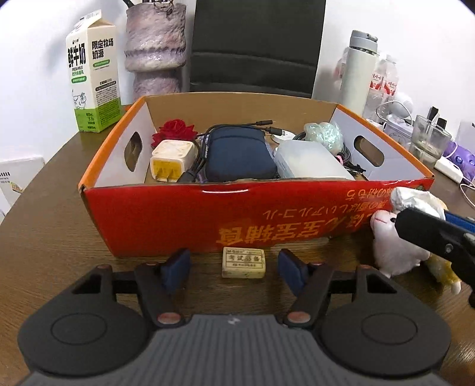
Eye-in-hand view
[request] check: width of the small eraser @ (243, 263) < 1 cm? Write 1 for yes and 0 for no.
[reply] 0
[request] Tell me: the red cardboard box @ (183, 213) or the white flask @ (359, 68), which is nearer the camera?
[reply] The red cardboard box is in front.
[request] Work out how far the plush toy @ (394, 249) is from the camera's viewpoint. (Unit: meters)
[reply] 0.140 m, roughly.
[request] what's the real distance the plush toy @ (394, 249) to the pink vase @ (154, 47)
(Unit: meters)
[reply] Roughly 0.462 m in a straight line.
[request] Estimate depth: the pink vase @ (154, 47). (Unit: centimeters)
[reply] 32.2 cm from the camera.
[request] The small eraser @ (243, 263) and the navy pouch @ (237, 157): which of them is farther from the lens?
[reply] That's the navy pouch.
